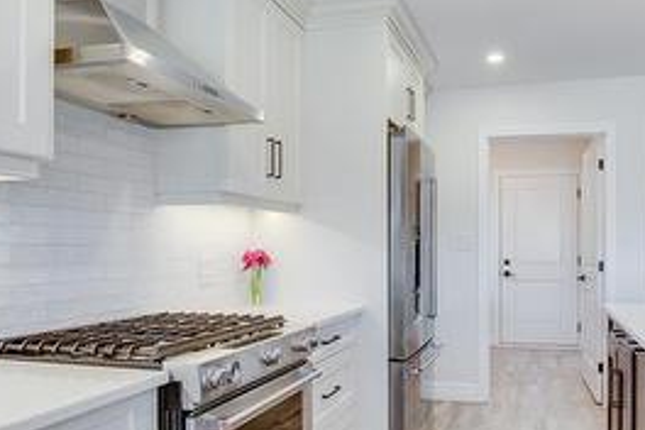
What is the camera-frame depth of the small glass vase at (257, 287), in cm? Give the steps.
Edge pixels: (256, 268), (256, 306)
Physical size across the view ≈ 19.6 cm
Size in pixels = 306 − 268 = 38 px
Focal length ≈ 600 px
Distance = focal length × physical size / size in pixels = 600 × 19.6 / 38 = 309.5 cm
